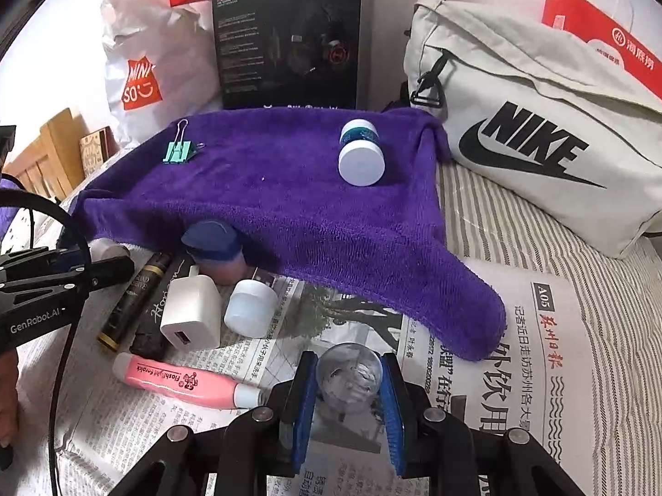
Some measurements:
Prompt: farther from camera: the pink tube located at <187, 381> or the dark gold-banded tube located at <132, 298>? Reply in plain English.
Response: The more distant is the dark gold-banded tube.

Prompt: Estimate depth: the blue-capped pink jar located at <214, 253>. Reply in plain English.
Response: It's 132 millimeters away.

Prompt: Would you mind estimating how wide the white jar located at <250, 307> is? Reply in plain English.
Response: I'd say 23 millimeters.

